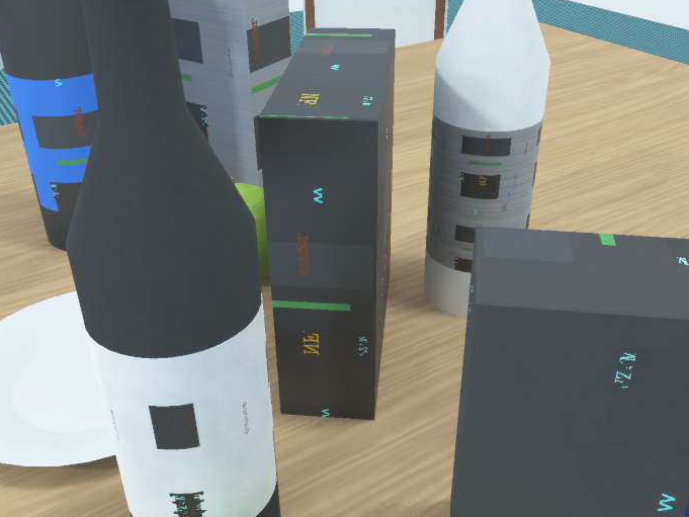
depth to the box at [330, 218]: 40.0 centimetres
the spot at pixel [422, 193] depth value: 74.6 centimetres
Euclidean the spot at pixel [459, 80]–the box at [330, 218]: 14.7 centimetres
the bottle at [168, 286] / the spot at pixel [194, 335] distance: 2.5 centimetres
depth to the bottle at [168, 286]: 27.6 centimetres
